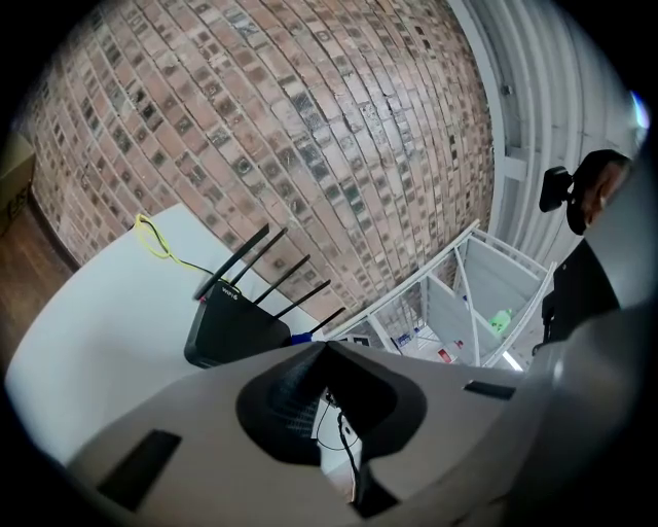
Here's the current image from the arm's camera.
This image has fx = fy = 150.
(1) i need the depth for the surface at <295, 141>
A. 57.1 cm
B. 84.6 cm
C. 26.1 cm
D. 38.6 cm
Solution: D. 38.6 cm
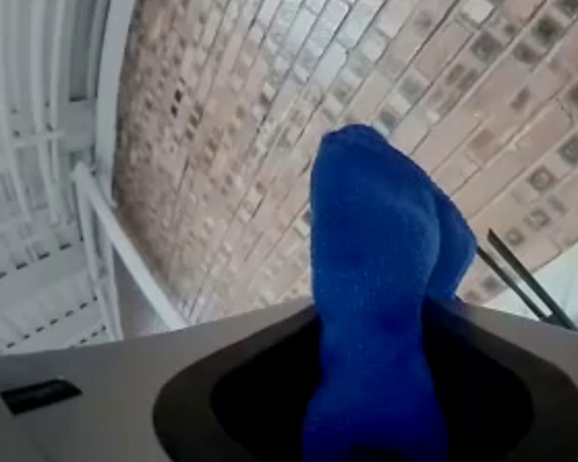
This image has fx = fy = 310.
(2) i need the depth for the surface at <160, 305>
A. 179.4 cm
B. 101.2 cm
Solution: A. 179.4 cm
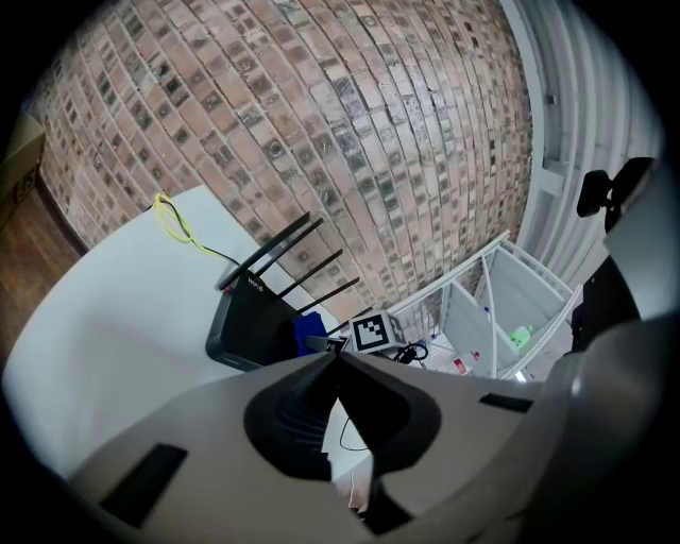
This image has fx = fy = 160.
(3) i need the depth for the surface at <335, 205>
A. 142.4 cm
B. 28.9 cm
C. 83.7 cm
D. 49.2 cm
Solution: D. 49.2 cm
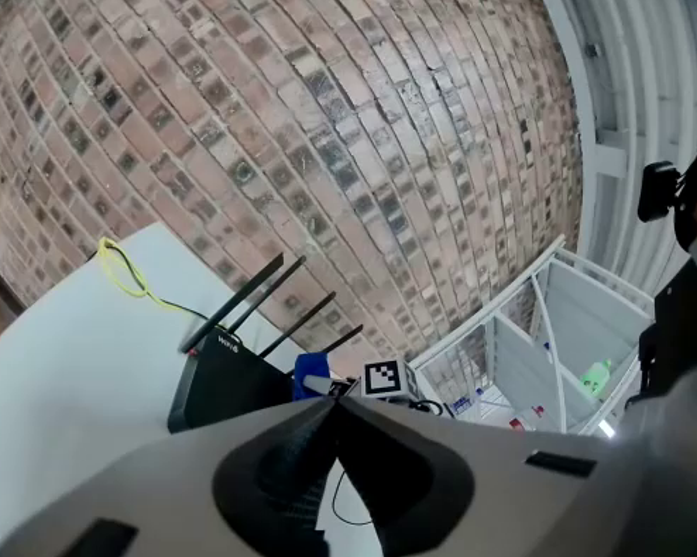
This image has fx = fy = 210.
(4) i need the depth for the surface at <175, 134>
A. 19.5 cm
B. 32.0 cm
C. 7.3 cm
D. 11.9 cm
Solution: B. 32.0 cm
